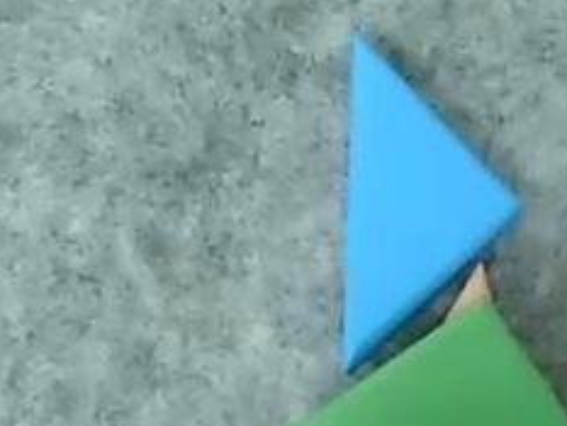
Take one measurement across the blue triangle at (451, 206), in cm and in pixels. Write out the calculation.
Actual size: about 2.2 cm
Edge pixels: (346, 203), (518, 208)
Size in the image = sqrt((518 - 346)^2 + (208 - 203)^2) = 172 px
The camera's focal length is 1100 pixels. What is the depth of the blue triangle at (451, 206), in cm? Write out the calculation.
Depth = focal length * actual size / size in the image = 1100 * 2.2 / 172 = 14.1 cm
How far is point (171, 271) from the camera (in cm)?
14.6
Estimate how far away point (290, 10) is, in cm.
14.7
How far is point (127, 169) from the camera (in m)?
0.15
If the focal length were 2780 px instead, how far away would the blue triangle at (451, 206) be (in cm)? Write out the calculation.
Depth = focal length * actual size / size in the image = 2780 * 2.2 / 172 = 35.6 cm
